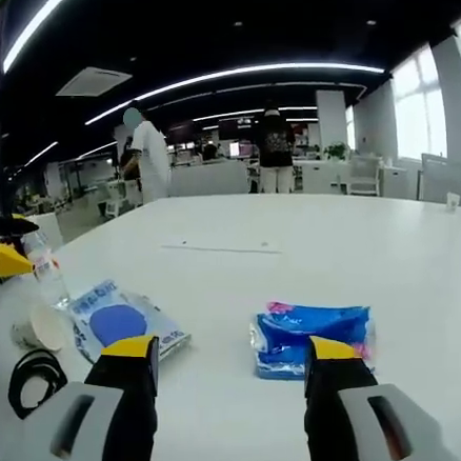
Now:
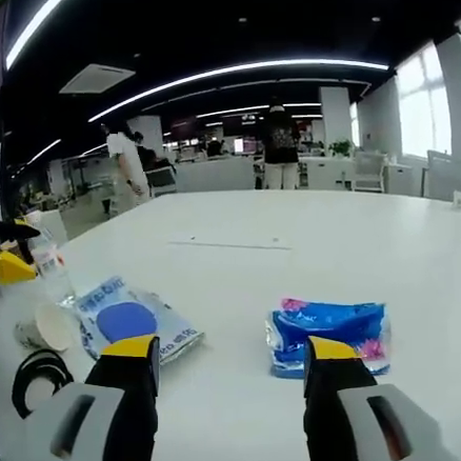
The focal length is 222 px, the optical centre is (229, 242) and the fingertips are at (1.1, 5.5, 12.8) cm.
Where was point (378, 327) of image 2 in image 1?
[363, 330]
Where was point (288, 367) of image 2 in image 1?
[272, 369]
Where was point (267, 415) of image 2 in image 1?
[252, 415]
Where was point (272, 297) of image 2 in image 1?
[258, 300]
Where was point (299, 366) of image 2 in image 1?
[283, 368]
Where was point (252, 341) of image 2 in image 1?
[236, 343]
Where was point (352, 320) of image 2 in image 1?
[337, 323]
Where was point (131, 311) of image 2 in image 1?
[122, 313]
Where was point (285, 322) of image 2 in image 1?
[270, 325]
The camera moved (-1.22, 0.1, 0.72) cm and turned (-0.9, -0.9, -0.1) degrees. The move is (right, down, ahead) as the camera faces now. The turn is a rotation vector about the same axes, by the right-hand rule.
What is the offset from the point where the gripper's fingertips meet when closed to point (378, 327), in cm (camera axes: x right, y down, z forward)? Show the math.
In image 1: (363, 330)
Lens distortion: too large to triangulate
Depth by eye ≈ 19.0 cm
Right of the camera ≈ 16.3 cm
Down from the camera ≈ 9.4 cm
From the fingertips = (right, down, depth) - fingertips = (16.3, 9.4, 19.0) - (1.1, 5.5, 12.8) = (15.2, 3.9, 6.2) cm
Between the fingers? no
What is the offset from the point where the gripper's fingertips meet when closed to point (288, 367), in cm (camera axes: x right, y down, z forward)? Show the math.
In image 1: (272, 369)
Lens distortion: too large to triangulate
Depth by eye ≈ 18.9 cm
Right of the camera ≈ 5.9 cm
Down from the camera ≈ 12.4 cm
From the fingertips = (right, down, depth) - fingertips = (5.9, 12.4, 18.9) - (1.1, 5.5, 12.8) = (4.8, 6.9, 6.1) cm
Between the fingers? no
